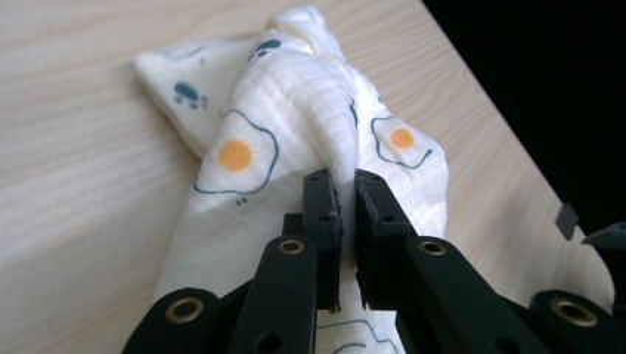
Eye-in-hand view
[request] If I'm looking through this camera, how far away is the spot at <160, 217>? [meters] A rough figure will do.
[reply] The distance from the camera to the spot at <160, 217> comes out to 0.13 m.
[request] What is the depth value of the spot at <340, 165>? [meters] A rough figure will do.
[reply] The spot at <340, 165> is at a depth of 0.10 m.
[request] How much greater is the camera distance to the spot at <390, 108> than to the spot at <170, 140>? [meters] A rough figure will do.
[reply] The front-to-back separation from the spot at <170, 140> back to the spot at <390, 108> is 0.10 m.
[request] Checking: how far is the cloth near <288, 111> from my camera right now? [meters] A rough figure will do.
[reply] The distance from the camera to the cloth near <288, 111> comes out to 0.10 m.
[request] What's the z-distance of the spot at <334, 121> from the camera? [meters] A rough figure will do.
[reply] From where the picture was taken, the spot at <334, 121> is about 0.10 m away.
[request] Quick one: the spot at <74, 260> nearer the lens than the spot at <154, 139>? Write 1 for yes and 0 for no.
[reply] 1
